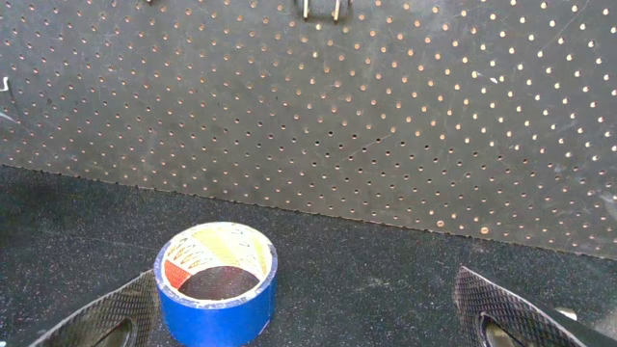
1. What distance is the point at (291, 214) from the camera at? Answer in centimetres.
roughly 38.0 cm
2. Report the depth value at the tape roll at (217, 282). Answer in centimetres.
roughly 28.3 cm
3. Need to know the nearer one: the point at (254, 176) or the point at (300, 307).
the point at (300, 307)
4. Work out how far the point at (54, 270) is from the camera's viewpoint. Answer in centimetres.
roughly 27.9 cm
